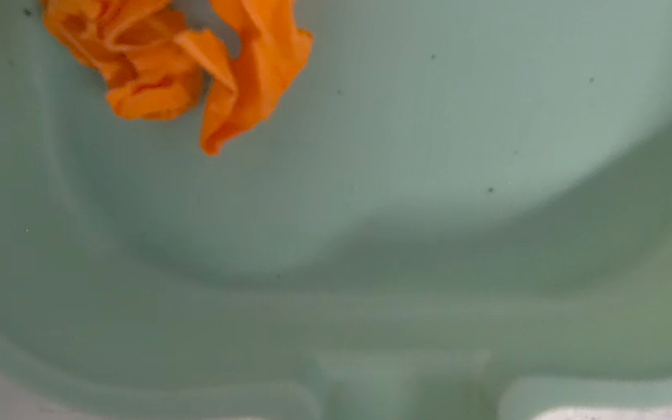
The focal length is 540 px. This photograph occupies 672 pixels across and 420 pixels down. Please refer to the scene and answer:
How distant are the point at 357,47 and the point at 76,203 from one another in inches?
2.17

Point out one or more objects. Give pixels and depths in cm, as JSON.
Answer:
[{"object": "mint-green dustpan", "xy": [488, 90], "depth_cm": 9.9}]

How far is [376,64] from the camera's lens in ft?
0.328

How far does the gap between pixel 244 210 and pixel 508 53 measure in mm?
55

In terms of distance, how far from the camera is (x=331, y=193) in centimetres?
10.3

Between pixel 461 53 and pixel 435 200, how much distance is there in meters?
0.025

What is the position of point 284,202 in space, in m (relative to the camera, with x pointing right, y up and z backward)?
(-0.009, 0.001, -0.103)

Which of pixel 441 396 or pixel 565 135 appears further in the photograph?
pixel 565 135

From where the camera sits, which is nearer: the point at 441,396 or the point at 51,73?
the point at 441,396

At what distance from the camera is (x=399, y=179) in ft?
0.333

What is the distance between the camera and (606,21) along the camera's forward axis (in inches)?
3.80

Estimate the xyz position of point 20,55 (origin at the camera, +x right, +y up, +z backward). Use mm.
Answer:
(-50, 23, -99)

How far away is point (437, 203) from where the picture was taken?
10.1 cm

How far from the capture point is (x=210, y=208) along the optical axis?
0.104 meters

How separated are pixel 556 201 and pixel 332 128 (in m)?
0.044

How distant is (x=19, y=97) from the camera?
0.324 feet

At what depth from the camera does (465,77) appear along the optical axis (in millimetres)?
99
